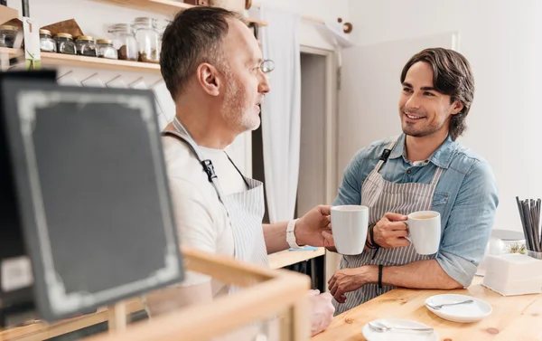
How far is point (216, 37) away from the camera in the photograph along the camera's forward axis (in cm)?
110

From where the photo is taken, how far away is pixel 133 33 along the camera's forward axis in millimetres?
2316

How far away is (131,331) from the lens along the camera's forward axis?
0.28 meters

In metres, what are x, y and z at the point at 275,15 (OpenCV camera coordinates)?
(0.03, -1.08, 3.17)

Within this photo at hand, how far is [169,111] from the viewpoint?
2.55 metres

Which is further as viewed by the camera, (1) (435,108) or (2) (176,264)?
(1) (435,108)

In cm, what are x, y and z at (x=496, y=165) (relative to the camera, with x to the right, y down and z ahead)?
(162, -4, 327)

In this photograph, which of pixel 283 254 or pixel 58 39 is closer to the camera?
pixel 58 39

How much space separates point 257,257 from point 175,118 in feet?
1.33

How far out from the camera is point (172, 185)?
2.60 feet

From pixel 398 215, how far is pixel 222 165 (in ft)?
1.93

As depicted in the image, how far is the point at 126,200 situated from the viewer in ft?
1.08

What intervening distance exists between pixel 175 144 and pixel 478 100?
9.54 feet

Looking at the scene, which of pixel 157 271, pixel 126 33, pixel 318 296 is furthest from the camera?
pixel 126 33

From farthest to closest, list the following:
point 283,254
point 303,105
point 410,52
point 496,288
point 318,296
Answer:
point 303,105
point 410,52
point 283,254
point 496,288
point 318,296

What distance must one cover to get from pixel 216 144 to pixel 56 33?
1.27 meters

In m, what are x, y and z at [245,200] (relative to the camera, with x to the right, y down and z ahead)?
(-0.06, 0.07, 1.13)

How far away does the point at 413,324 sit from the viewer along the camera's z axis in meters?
1.12

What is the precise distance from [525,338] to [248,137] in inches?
91.2

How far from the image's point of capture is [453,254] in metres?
1.51

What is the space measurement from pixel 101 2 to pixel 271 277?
230cm

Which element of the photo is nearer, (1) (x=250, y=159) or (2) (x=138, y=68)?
(2) (x=138, y=68)

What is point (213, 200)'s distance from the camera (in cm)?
94
